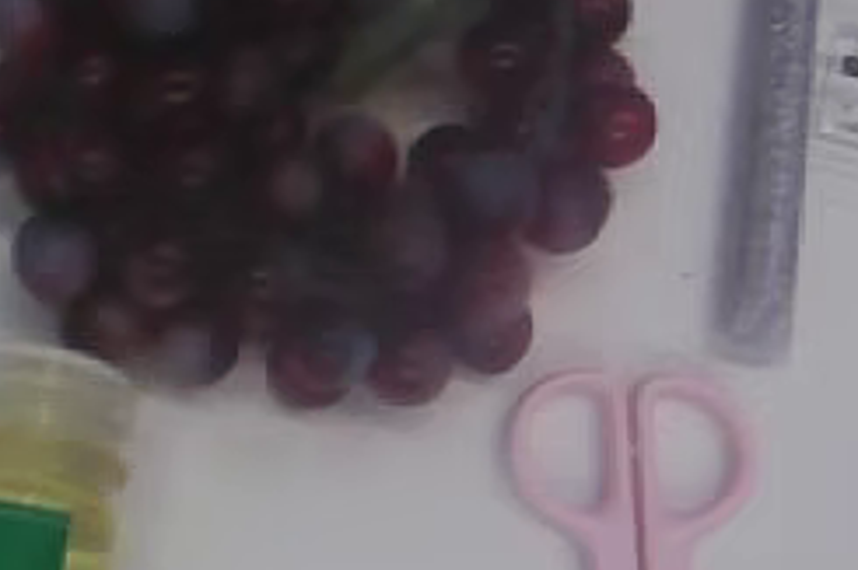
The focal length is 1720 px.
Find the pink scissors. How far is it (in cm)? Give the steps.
Location: (635, 540)
Edge pixels: (513, 471), (706, 534)
Size in pixels = sqrt((706 - 513)^2 + (534 - 471)^2) = 203 px
Actual size ≈ 4.2 cm
Depth = focal length * actual size / size in pixels = 1720 * 4.2 / 203 = 35.6 cm
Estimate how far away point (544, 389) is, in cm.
36.7
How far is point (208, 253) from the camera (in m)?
0.341
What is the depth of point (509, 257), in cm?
34.1
